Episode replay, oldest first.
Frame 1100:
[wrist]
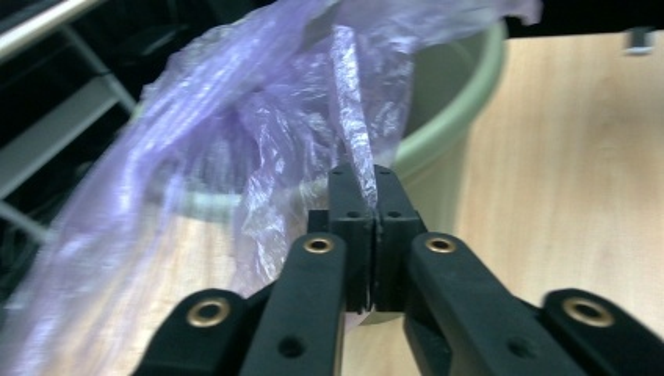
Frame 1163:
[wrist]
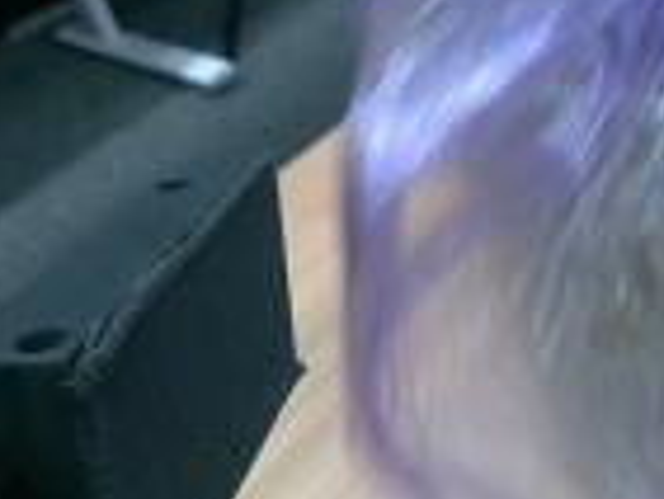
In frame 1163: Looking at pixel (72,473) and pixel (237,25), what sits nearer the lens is pixel (72,473).
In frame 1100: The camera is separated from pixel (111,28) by 1.840 m.
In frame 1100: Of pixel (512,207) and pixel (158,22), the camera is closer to pixel (512,207).
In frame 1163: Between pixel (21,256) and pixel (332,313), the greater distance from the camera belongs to pixel (21,256).
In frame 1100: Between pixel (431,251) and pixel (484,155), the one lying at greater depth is pixel (484,155).
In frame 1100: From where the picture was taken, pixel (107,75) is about 1.721 m away.
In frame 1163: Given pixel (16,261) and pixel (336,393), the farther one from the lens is pixel (16,261).
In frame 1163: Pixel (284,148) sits 1.802 m from the camera.
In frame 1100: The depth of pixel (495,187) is 0.339 m.
